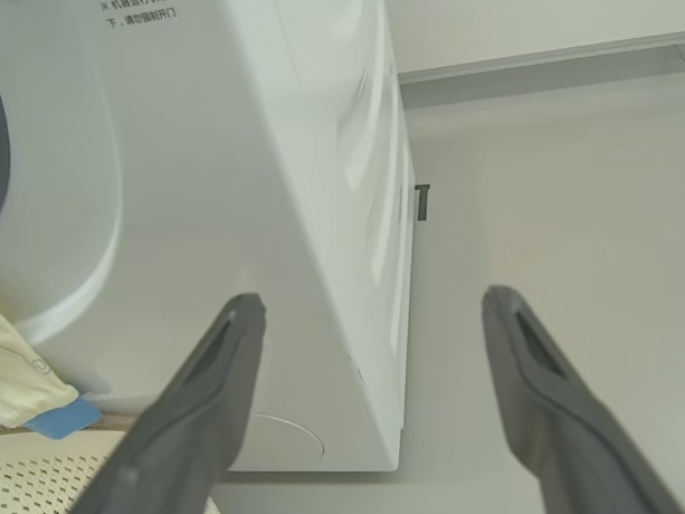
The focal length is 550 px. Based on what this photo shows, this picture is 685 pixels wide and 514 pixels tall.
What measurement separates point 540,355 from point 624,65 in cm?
98.0

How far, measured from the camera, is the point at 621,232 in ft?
2.123

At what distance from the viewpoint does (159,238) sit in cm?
30.4

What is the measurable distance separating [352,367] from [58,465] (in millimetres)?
314

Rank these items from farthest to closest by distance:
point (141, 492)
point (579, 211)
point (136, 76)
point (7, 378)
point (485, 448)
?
point (579, 211)
point (485, 448)
point (7, 378)
point (136, 76)
point (141, 492)

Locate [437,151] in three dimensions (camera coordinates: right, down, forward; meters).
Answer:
(0.151, -0.165, 0.847)

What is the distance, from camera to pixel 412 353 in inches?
23.49

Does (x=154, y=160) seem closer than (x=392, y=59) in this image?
Yes

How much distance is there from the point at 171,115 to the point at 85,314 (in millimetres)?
178

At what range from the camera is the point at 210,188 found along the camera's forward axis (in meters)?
0.275

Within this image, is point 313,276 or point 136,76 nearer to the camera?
point 136,76

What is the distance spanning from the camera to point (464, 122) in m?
0.885

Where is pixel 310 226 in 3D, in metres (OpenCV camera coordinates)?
(-0.016, -0.016, 0.291)

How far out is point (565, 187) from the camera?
726 millimetres

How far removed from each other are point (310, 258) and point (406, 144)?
0.444 meters

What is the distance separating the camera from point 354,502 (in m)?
0.501

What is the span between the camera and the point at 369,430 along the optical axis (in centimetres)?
43.3

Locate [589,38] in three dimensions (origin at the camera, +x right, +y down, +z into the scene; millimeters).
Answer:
(371, -327, 783)

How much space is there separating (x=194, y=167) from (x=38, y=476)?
1.349 feet

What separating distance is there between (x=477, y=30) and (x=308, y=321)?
0.620 m

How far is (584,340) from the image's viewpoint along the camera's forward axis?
1.836 ft

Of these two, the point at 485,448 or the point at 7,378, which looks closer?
the point at 7,378

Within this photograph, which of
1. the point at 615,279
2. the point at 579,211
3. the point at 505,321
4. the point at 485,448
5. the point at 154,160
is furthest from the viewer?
the point at 579,211
